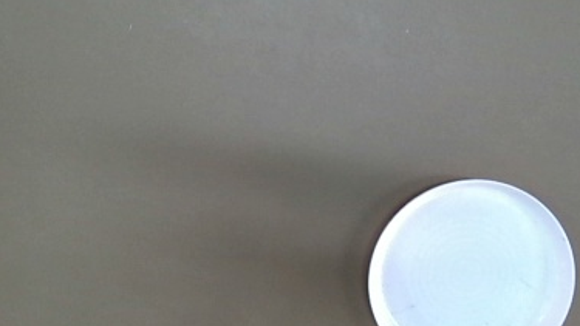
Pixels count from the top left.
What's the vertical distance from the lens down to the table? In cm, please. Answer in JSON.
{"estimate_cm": 53.4}

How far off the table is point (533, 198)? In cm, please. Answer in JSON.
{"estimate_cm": 1.9}

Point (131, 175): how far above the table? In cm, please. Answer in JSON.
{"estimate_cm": 0.0}

